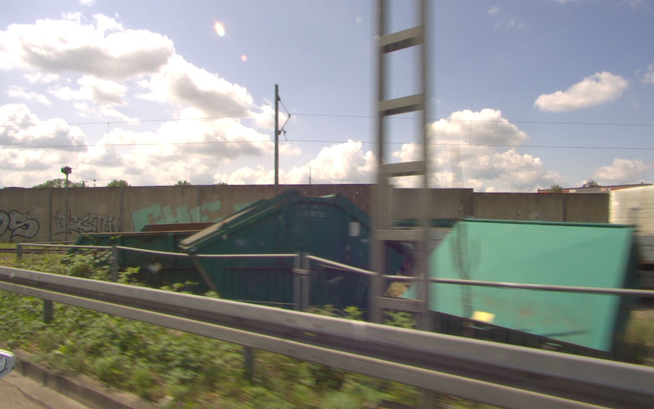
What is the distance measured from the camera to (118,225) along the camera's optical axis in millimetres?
26044

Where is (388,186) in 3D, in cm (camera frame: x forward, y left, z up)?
(224, -38, 11)

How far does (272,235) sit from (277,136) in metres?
11.9

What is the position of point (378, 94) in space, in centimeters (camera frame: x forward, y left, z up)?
(230, -33, 67)

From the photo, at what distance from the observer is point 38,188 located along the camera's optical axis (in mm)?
27781

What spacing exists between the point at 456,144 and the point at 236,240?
3074mm

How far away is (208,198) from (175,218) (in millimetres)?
2808

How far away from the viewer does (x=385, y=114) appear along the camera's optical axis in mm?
2323

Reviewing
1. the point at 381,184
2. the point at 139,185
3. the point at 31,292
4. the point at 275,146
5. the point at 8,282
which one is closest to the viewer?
the point at 381,184

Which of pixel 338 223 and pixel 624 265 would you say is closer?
pixel 624 265

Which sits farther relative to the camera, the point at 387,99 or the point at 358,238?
the point at 358,238

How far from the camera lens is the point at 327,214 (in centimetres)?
543

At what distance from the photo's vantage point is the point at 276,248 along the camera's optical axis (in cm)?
505

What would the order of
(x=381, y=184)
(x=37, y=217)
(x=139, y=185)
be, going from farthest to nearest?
(x=37, y=217) → (x=139, y=185) → (x=381, y=184)

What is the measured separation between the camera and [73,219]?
88.3 ft

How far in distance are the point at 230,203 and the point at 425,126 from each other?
23307mm

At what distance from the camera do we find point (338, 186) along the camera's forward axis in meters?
23.4

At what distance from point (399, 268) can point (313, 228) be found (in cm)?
164

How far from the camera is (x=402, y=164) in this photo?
218cm

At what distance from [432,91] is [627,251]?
2.55m

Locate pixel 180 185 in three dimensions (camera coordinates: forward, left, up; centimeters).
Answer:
(2498, 994, 124)

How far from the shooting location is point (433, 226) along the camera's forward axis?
2067 mm

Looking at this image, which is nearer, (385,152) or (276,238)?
(385,152)
